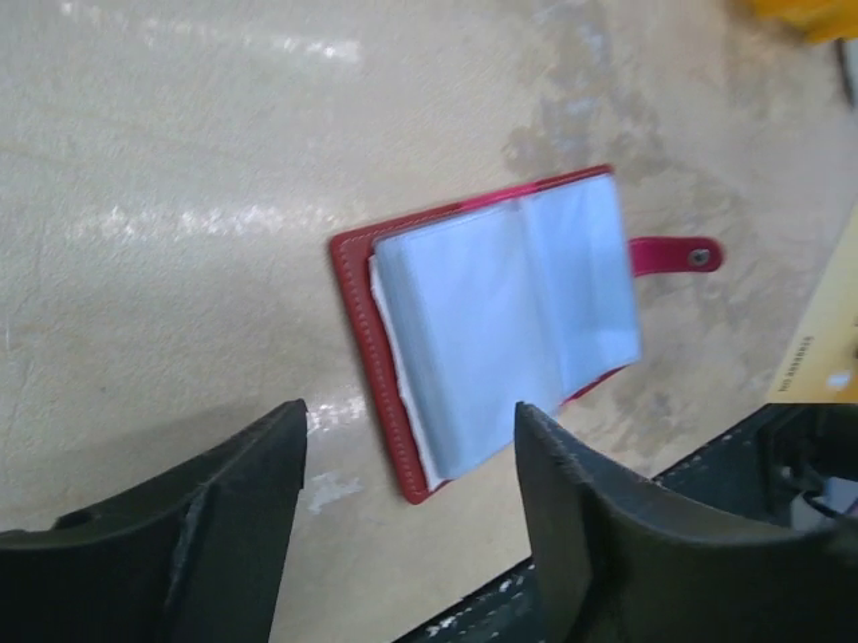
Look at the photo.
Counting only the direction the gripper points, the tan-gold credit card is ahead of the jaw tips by 1.3 inches.
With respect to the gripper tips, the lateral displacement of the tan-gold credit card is 6.0 inches right.
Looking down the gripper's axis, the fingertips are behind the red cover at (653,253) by 5.1 inches.
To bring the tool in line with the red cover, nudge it right.
